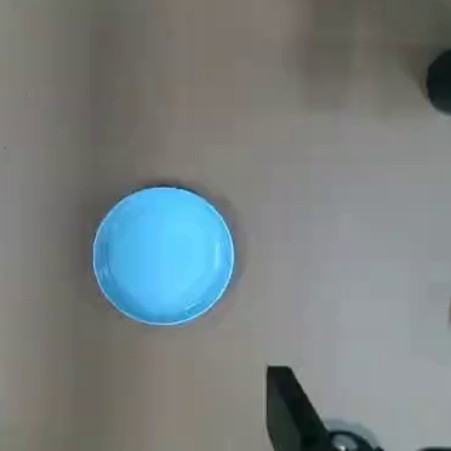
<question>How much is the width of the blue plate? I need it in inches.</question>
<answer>7.9 in.</answer>
